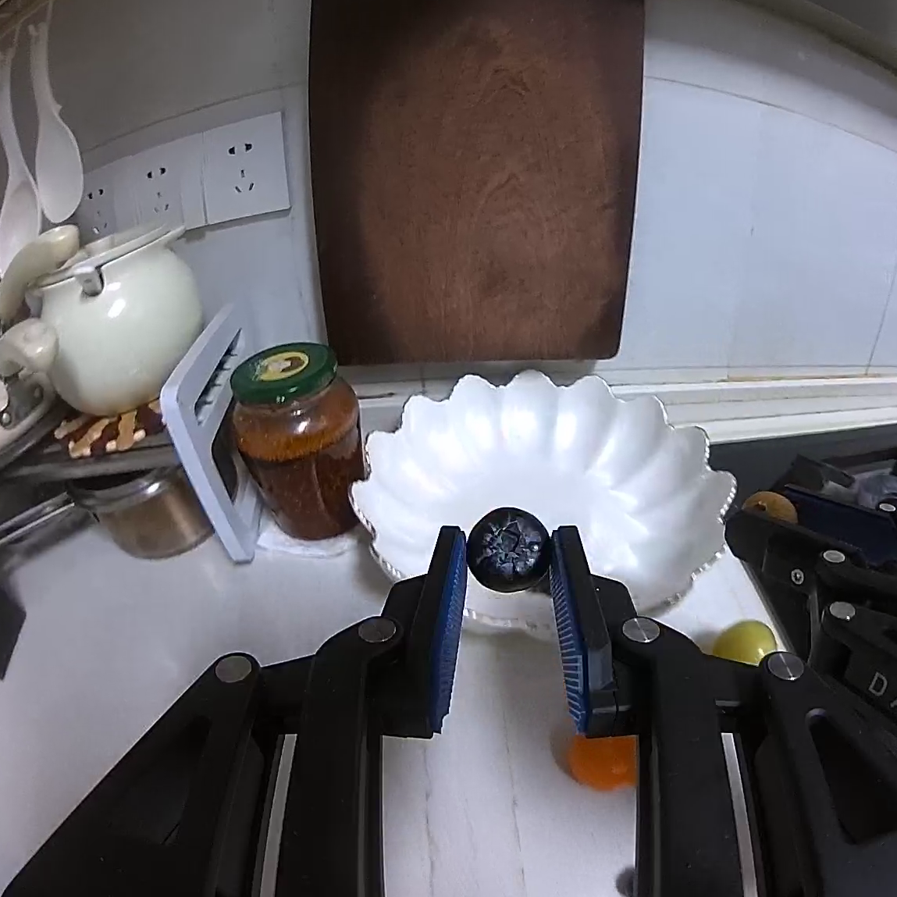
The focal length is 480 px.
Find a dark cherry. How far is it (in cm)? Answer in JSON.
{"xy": [506, 547], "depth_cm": 11.7}
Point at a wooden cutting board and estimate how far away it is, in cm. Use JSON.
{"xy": [475, 96], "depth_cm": 31.2}
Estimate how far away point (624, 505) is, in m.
0.406
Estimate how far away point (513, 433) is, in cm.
46.3
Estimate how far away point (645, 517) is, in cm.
39.0
